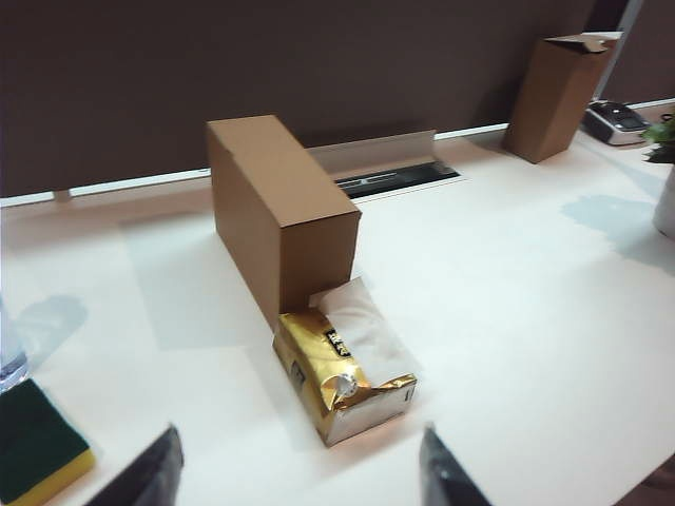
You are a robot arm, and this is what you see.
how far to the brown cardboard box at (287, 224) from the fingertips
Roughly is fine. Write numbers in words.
Thirty-seven centimetres
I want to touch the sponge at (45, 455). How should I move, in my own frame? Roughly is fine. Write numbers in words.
Twenty-five centimetres left, twenty-six centimetres down and twenty centimetres forward
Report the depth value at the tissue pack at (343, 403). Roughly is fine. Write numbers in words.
Forty-five centimetres
